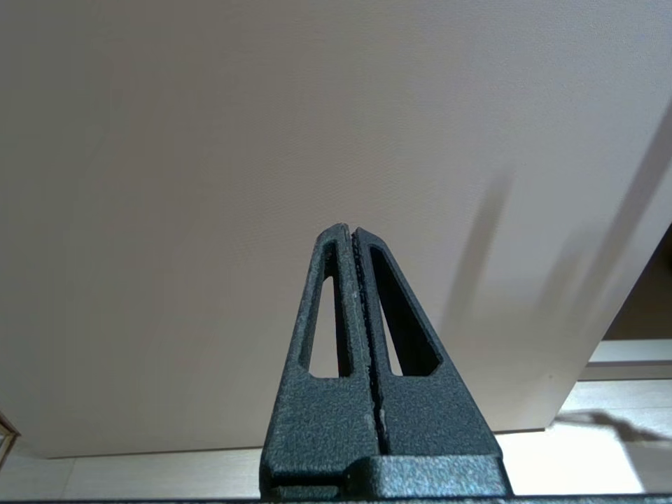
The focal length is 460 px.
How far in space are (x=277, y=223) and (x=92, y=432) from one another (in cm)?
53.8

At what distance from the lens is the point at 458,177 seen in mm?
487

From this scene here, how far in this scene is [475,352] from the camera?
679 millimetres

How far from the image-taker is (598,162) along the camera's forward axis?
0.493 metres

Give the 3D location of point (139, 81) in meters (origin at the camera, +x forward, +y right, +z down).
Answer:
(0.395, -0.174, -0.150)

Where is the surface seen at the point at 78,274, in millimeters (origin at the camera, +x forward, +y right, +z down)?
(525, -306, 27)

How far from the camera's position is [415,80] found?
0.419m

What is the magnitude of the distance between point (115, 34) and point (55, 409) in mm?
596

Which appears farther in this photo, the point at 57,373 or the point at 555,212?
the point at 57,373

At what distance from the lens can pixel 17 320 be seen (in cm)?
56.4

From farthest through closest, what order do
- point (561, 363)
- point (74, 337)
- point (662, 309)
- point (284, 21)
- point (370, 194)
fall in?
point (662, 309)
point (561, 363)
point (74, 337)
point (370, 194)
point (284, 21)

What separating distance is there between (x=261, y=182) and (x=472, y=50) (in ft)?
0.755

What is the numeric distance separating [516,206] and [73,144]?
1.522 feet

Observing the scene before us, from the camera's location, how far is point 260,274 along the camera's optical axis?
1.798 ft

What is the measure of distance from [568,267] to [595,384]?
477 mm

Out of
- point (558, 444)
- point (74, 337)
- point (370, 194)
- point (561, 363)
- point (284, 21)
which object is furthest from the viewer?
point (558, 444)

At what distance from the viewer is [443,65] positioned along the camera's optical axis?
0.413 m

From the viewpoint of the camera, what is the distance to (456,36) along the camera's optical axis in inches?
15.64

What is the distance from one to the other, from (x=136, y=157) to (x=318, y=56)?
20.1 cm

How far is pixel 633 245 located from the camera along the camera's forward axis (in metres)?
0.574

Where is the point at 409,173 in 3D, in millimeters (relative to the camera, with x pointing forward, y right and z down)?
(479, 75, -80)

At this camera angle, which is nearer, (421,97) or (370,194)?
(421,97)

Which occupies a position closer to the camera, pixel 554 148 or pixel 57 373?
pixel 554 148
